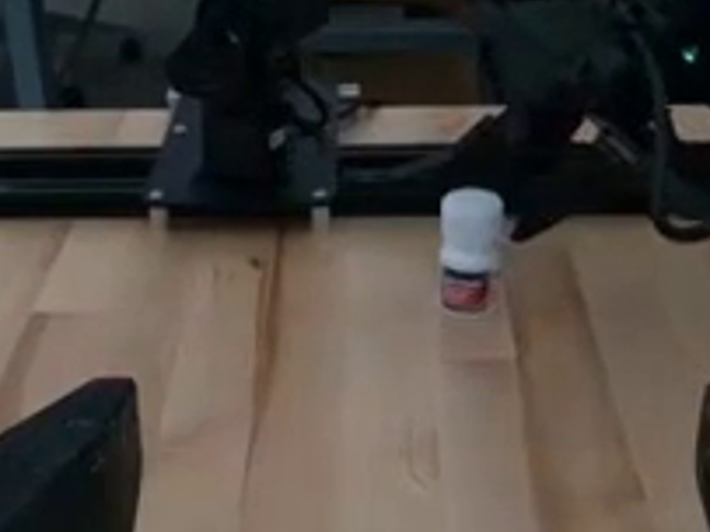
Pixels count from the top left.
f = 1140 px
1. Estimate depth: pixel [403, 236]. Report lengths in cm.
75.7 centimeters
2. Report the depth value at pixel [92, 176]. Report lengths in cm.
80.3 centimeters
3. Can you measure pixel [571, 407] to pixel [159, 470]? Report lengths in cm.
21.4 centimeters
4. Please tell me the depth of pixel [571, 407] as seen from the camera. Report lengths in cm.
59.5 centimeters
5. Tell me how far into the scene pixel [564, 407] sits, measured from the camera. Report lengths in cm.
59.5 centimeters
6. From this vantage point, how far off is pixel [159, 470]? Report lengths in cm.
55.0 centimeters
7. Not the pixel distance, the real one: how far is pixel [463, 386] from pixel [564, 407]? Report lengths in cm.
5.4 centimeters
